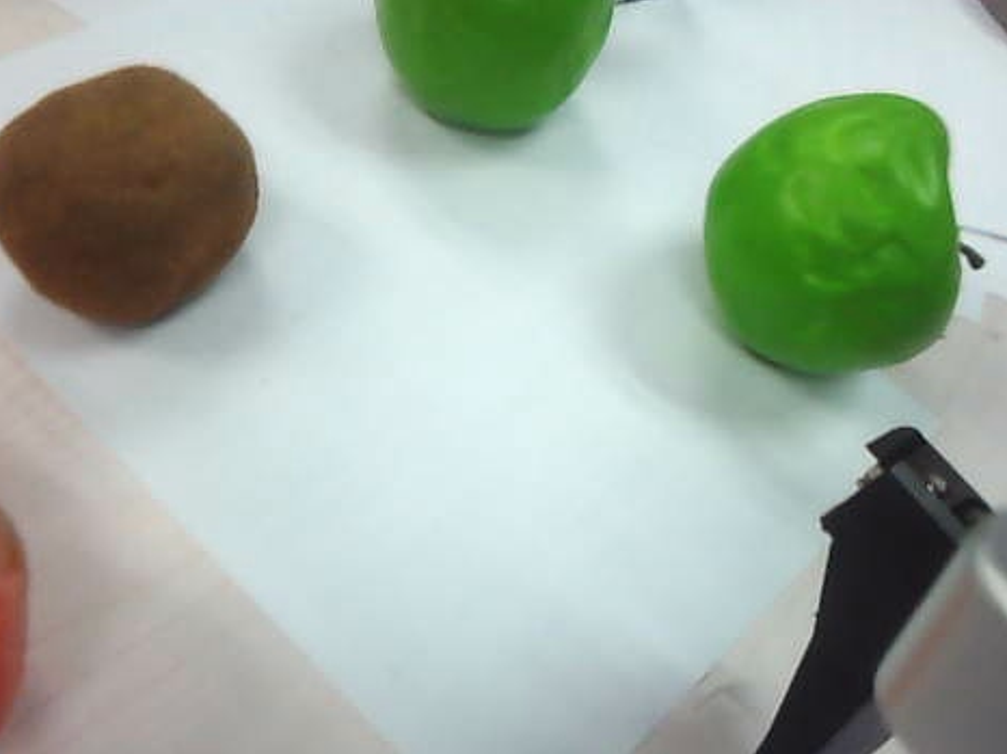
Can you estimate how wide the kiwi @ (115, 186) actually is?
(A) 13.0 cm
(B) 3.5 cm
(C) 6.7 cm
C
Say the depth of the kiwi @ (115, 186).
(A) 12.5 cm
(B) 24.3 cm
B
